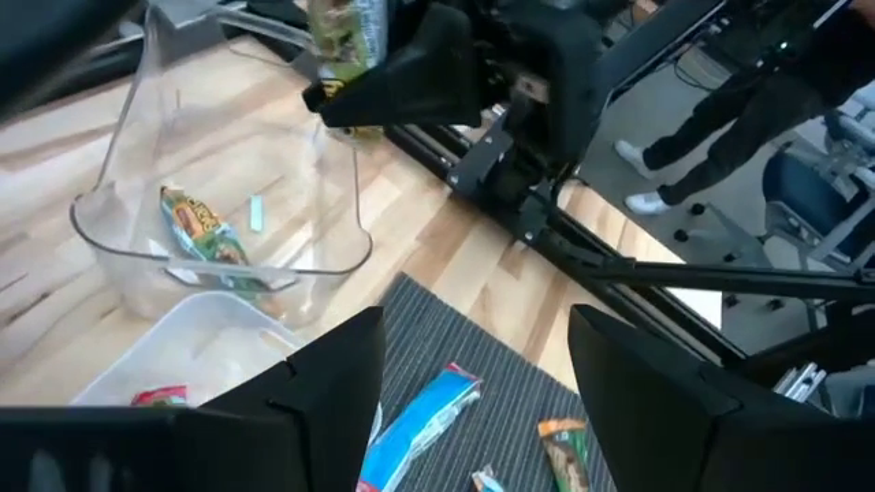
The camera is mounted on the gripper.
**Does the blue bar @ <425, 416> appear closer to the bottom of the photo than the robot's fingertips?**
Yes.

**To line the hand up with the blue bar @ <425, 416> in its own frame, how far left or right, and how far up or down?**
Left: 2.3 centimeters and down: 18.9 centimeters.

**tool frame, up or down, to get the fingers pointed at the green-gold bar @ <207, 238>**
Down.

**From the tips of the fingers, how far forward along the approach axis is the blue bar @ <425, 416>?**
19.0 centimeters.

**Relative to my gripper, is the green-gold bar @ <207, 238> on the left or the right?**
Left.

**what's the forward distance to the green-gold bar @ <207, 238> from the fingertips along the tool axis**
23.8 centimeters.

